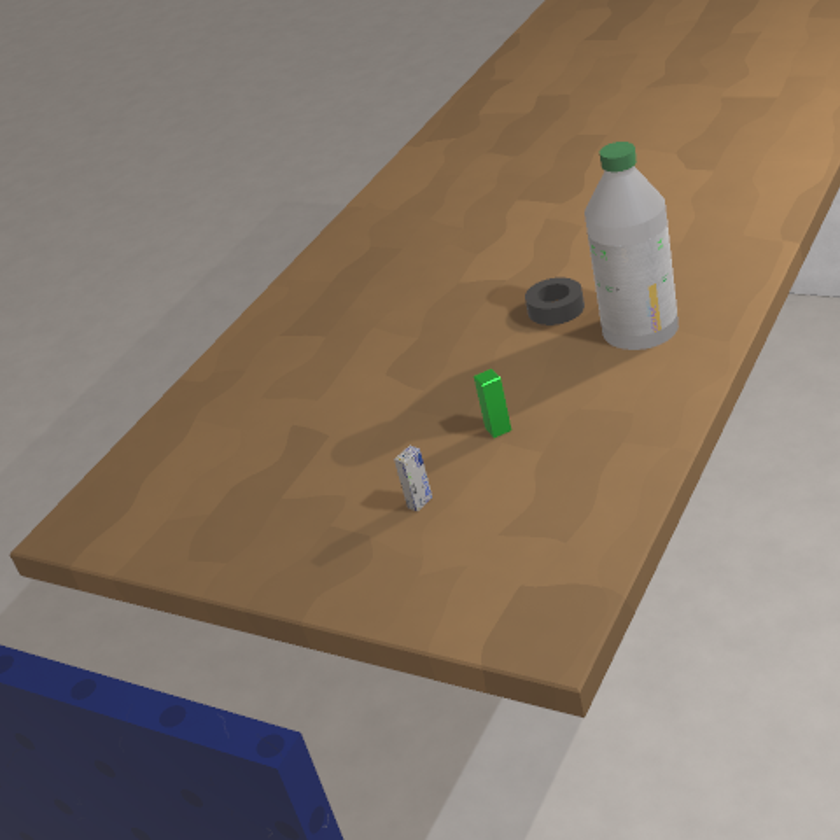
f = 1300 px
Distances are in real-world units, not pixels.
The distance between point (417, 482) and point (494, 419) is 10 cm.
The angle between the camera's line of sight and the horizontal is 36°.
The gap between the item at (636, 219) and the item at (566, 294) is 3 cm.
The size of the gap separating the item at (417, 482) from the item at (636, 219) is 25 cm.
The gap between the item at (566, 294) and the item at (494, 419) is 15 cm.
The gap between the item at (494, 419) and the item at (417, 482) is 9 cm.
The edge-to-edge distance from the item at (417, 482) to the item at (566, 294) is 25 cm.
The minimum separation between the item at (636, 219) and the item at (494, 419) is 14 cm.
